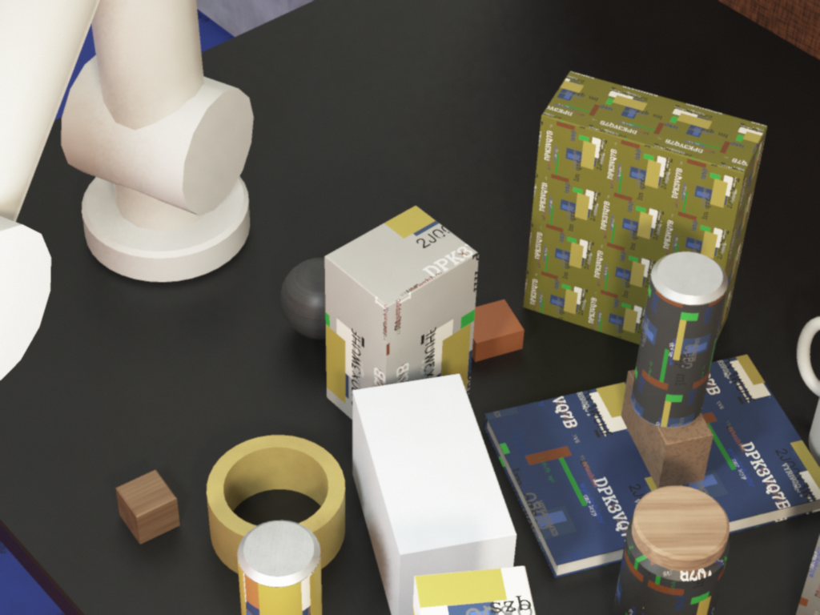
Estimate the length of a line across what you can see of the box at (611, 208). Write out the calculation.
Physical size ~ 16.7 cm
Endpoints: (534, 193), (743, 236)
Size in the image = sqrt((743 - 534)**2 + (236 - 193)**2) = 213 px
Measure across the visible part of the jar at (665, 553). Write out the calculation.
Physical size ~ 6.7 cm
Endpoints: (624, 546), (725, 563)
Size in the image = sqrt((725 - 624)**2 + (563 - 546)**2) = 102 px
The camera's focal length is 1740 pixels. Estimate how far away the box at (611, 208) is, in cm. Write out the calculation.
Depth = focal length * physical size / size in the image = 1740 * 16.7 / 213 = 136.4 cm
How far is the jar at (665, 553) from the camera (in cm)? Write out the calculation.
Depth = focal length * physical size / size in the image = 1740 * 6.7 / 102 = 114.3 cm
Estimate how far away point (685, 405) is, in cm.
125.9
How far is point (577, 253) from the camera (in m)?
1.400
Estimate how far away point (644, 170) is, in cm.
131.7
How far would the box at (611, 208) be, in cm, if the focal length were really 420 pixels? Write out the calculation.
Depth = focal length * physical size / size in the image = 420 * 16.7 / 213 = 32.9 cm
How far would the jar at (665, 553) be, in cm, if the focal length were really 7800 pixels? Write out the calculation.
Depth = focal length * physical size / size in the image = 7800 * 6.7 / 102 = 512.4 cm
